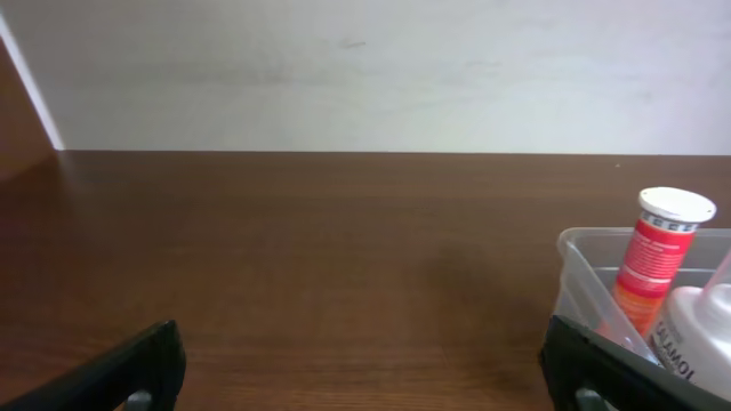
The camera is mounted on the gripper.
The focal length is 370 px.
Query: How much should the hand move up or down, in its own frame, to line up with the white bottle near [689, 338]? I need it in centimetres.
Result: Move 7 cm down.
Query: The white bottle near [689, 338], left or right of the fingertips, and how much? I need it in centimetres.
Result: Probably 17 cm right.
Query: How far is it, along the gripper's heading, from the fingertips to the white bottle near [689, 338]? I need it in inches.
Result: Approx. 3 in.
